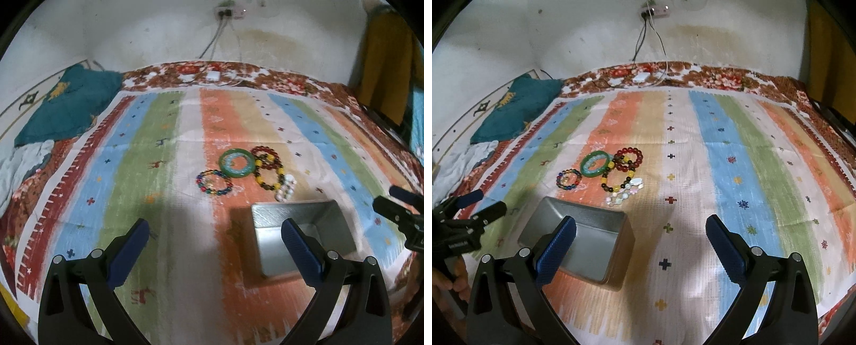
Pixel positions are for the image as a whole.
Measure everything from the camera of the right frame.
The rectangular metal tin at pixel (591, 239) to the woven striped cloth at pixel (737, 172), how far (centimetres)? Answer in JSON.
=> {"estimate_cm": 30.7}
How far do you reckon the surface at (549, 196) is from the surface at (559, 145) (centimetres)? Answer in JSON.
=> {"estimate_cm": 27.6}
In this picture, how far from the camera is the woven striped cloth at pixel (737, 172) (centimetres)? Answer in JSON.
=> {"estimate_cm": 30.4}
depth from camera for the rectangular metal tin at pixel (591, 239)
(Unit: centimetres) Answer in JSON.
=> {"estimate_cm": 23.4}
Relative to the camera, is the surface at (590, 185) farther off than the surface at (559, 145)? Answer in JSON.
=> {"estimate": false}
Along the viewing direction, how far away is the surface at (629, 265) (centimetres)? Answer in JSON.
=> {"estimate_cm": 20.1}
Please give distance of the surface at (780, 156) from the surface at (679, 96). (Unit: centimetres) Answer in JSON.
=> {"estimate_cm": 45.2}
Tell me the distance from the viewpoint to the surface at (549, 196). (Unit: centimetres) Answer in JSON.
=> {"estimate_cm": 21.8}
